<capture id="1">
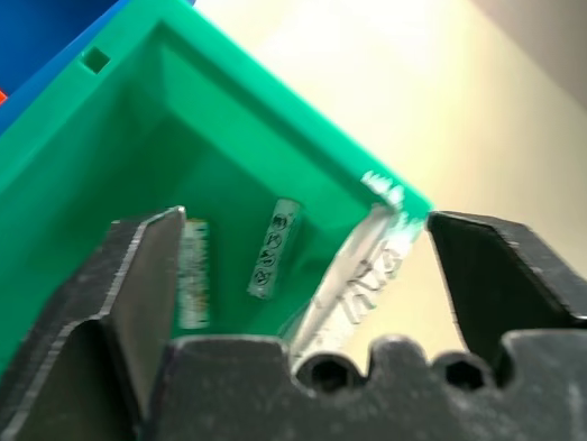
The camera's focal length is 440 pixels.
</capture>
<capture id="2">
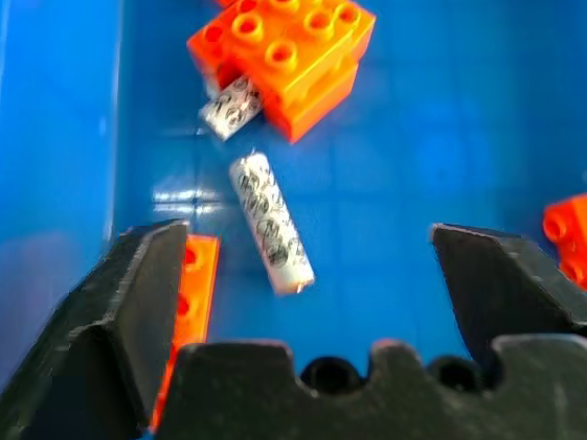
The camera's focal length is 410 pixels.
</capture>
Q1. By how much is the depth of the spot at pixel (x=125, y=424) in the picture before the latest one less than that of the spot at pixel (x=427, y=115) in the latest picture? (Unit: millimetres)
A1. 103 millimetres

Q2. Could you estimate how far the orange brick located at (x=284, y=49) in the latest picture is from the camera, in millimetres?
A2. 138 millimetres

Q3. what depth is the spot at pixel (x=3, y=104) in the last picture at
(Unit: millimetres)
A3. 98 millimetres

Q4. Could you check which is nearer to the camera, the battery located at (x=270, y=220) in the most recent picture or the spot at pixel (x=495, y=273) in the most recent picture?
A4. the spot at pixel (x=495, y=273) in the most recent picture

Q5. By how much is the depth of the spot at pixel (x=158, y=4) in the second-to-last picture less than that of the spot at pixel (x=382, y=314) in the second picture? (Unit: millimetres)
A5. 28 millimetres

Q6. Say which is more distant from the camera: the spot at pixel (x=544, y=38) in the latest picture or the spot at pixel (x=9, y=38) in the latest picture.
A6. the spot at pixel (x=544, y=38) in the latest picture

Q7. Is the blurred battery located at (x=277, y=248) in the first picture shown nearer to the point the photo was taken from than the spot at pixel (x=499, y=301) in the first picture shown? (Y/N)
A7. N

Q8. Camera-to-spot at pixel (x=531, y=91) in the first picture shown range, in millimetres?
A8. 250 millimetres

